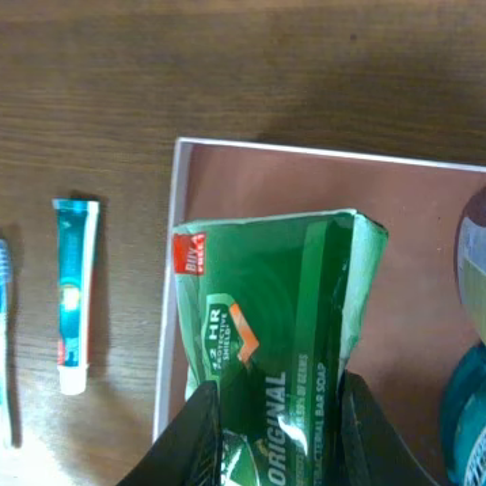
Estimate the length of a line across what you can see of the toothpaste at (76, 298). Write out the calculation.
Actual size ≈ 14.5 cm
Endpoints: (76, 200), (76, 394)
Apparent size = 394 − 200 = 194 px
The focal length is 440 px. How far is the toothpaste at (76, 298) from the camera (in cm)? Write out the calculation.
Distance from the camera = focal length × actual size / apparent size = 440 × 14.5 / 194 = 32.9 cm
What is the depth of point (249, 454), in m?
0.09
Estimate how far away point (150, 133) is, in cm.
30.5
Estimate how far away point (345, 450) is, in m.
0.07
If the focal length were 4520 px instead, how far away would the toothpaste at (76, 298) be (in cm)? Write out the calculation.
Distance from the camera = focal length × actual size / apparent size = 4520 × 14.5 / 194 = 337.8 cm
